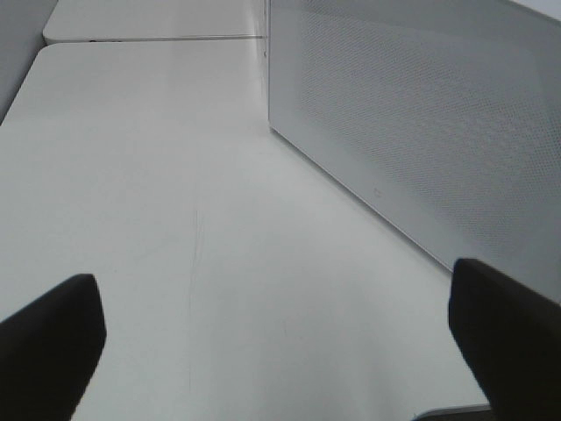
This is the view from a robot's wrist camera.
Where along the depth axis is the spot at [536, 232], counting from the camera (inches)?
12.6 inches.

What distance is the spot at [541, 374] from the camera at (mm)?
85 millimeters.

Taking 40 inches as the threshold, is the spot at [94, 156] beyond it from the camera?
No.

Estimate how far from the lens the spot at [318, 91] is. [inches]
17.6 inches.

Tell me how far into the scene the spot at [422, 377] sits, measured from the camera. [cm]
36.2 centimeters.

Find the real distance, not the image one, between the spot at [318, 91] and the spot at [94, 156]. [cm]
28.4 centimeters.

